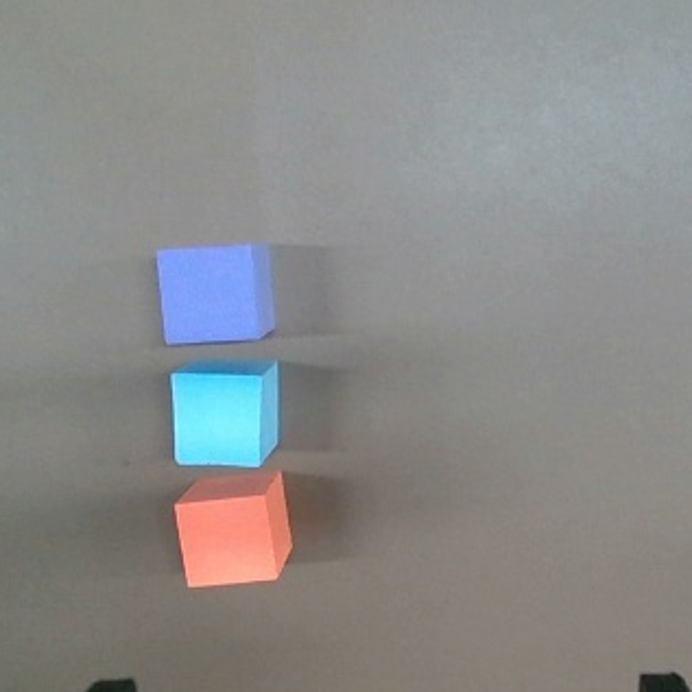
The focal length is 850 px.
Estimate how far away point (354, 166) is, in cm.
57.7
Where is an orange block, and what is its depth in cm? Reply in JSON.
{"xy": [234, 527], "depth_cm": 56.4}
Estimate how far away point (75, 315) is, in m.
0.596
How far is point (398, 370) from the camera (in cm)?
60.5
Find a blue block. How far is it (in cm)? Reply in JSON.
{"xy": [215, 287], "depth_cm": 52.8}
